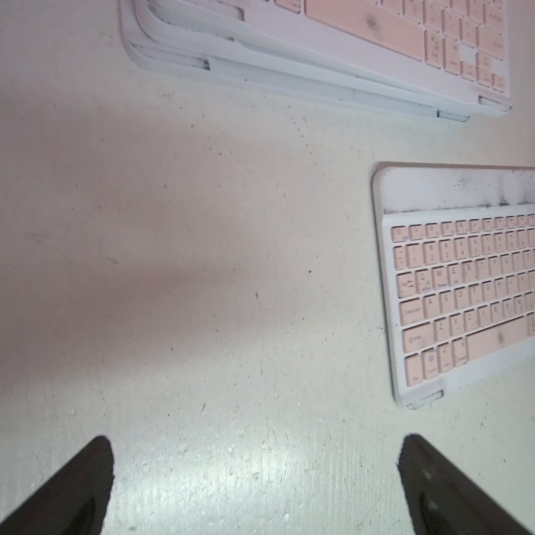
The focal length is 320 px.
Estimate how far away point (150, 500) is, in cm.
14.3
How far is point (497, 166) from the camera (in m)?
0.264
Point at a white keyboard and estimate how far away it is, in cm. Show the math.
Pixel: (475, 264)
Edges: (470, 208), (487, 374)
Size in the image = √((487 - 470)² + (374 - 208)²) = 167 px
Real size ≈ 12.4 cm
Distance from the camera = focal length × real size / size in the image = 320 × 12.4 / 167 = 23.8 cm
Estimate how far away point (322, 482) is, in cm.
18.3
